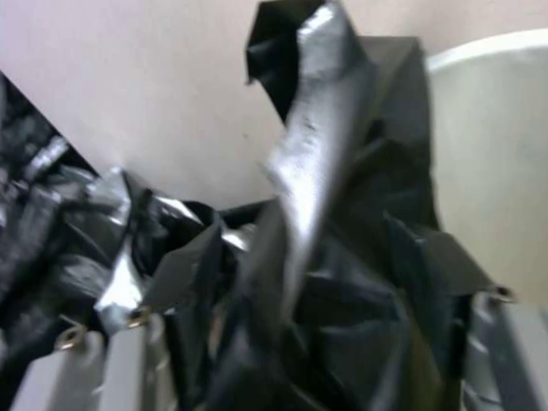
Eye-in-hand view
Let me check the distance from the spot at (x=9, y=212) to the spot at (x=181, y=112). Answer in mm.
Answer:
Roughly 315 millimeters in a straight line.
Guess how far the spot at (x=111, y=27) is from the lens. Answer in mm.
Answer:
It's about 422 millimeters away.
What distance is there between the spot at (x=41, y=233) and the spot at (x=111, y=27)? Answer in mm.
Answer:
252 millimeters
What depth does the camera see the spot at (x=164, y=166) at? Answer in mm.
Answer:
591 millimeters from the camera.
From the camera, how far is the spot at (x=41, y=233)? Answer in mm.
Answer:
The depth is 465 millimeters.
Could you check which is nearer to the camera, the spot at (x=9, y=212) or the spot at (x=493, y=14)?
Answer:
The spot at (x=493, y=14) is in front.
